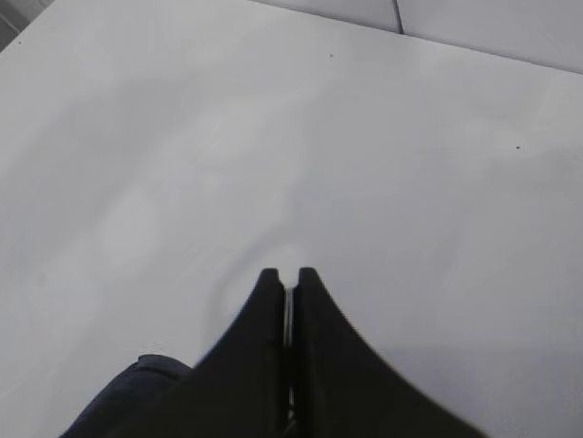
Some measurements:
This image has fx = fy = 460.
**Could you estimate how much farther the spot at (x=166, y=110) is from the camera than the spot at (x=516, y=403)? A rough figure will do.**
19 cm

**I'm trying to figure out if the spot at (x=513, y=395) or the spot at (x=328, y=41) is closer to the camera. Which?**
the spot at (x=513, y=395)

**Would the spot at (x=331, y=70) be farther from the viewpoint than the spot at (x=474, y=158)? (yes/no)**
yes

**need distance the spot at (x=166, y=110) to the spot at (x=516, y=403)
A rough figure will do.**
34 cm

**What's the depth to the spot at (x=272, y=147)? A rough figure will do.**
35 cm

